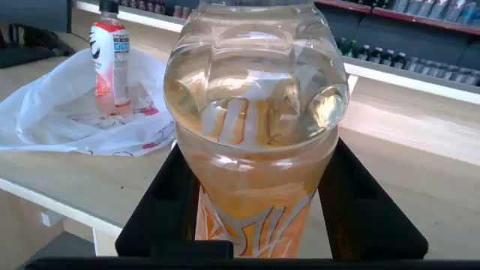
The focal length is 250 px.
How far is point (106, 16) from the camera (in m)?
0.42
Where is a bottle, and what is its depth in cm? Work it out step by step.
Location: (109, 34)
Endpoints: (93, 58), (127, 56)
Apparent size = sqrt((127 - 93)**2 + (58 - 56)**2) = 34 px
Actual size ~ 5.8 cm
Depth = focal length * actual size / apparent size = 250 * 5.8 / 34 = 42.6 cm
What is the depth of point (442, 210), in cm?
41.3
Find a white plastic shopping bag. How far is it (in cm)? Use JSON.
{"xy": [52, 121], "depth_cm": 42.5}
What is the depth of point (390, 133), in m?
0.62
